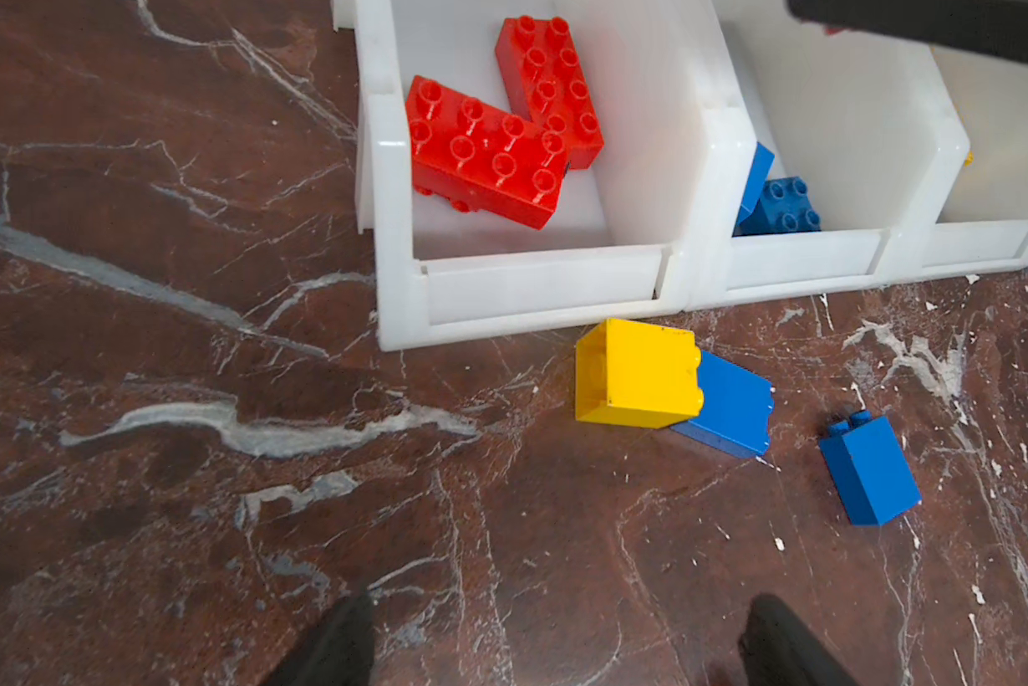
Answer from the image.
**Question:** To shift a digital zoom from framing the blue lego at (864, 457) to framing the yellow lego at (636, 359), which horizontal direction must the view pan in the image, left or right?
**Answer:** Left

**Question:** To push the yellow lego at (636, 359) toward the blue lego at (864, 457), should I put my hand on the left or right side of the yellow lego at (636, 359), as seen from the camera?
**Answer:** Left

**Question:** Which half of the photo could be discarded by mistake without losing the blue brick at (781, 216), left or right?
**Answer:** Left

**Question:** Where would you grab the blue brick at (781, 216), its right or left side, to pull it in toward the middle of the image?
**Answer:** Left

